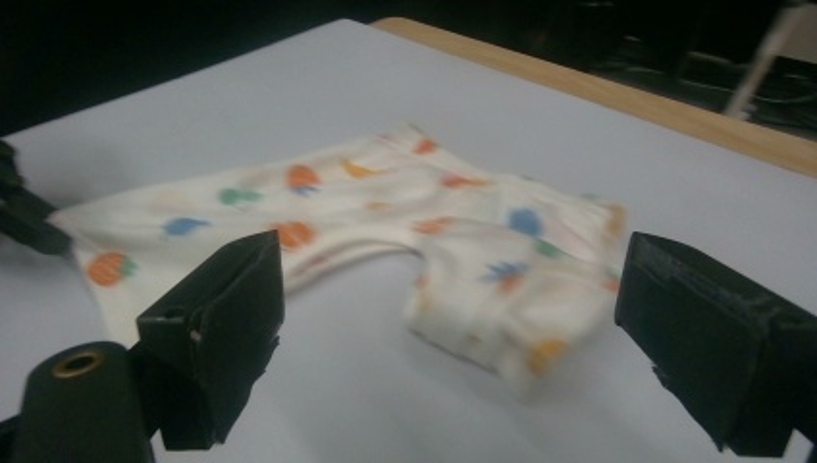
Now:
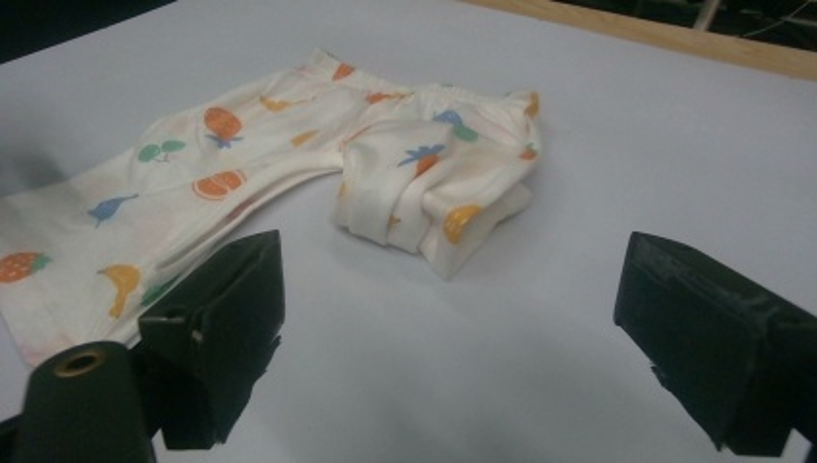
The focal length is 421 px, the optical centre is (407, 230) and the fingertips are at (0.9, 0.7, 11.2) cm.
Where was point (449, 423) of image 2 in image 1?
out of view
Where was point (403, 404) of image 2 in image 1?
out of view
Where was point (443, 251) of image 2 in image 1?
[521, 377]
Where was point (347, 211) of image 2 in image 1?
[425, 320]
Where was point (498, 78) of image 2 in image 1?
[571, 172]
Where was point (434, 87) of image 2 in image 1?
[514, 180]
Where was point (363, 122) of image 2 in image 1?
[439, 205]
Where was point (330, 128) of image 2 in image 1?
[406, 203]
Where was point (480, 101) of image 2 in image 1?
[560, 201]
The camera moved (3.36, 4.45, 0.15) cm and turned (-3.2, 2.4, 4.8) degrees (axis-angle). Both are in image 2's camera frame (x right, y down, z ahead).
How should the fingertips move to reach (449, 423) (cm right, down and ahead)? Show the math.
Match in image 1: out of view, so can't triangulate
Estimated depth ≈ 16.4 cm
Right of the camera = (x - centre x) * depth / focal length = (449 - 407) * 16.4 / 421 = 1.6 cm
Down from the camera = (y - centre y) * depth / focal length = (423 - 230) * 16.4 / 421 = 7.5 cm
From the fingertips = (right, down, depth) - fingertips = (1.6, 7.5, 16.4) - (0.9, 0.7, 11.2) = (0.7, 6.8, 5.2) cm
Would closing now pinch that exact spot? no
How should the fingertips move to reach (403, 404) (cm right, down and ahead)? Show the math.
Match in image 1: out of view, so can't triangulate
Estimated depth ≈ 17.0 cm
Right of the camera = (x - centre x) * depth / focal length = (403 - 407) * 17.0 / 421 = -0.2 cm
Down from the camera = (y - centre y) * depth / focal length = (404 - 230) * 17.0 / 421 = 7.0 cm
From the fingertips = (right, down, depth) - fingertips = (-0.2, 7.0, 17.0) - (0.9, 0.7, 11.2) = (-1.1, 6.3, 5.8) cm
Would closing now pinch that exact spot? no
